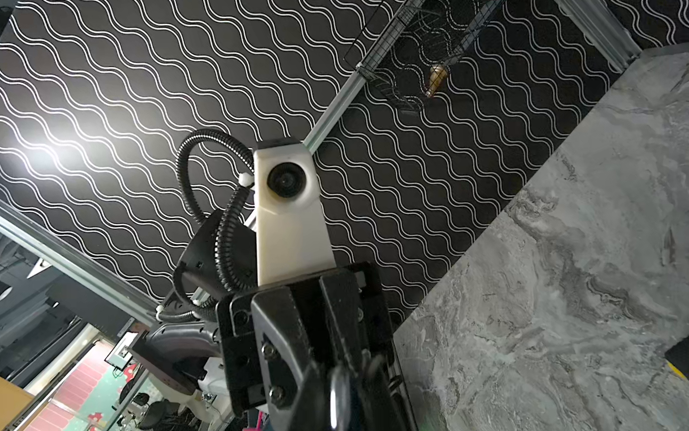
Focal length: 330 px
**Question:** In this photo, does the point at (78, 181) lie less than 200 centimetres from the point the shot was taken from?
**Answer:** Yes

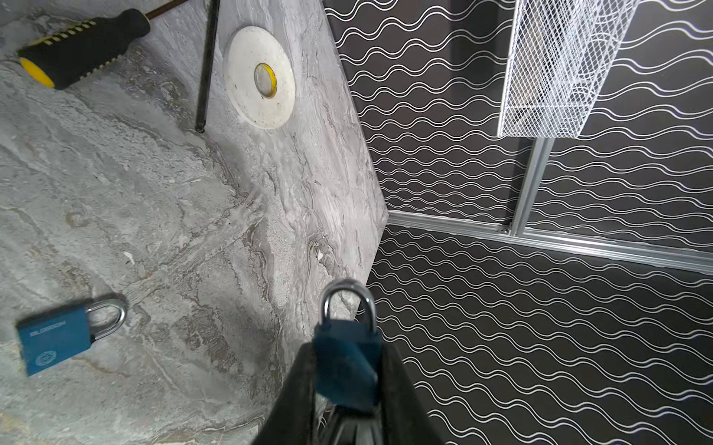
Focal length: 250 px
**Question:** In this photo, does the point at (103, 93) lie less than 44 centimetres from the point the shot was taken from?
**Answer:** Yes

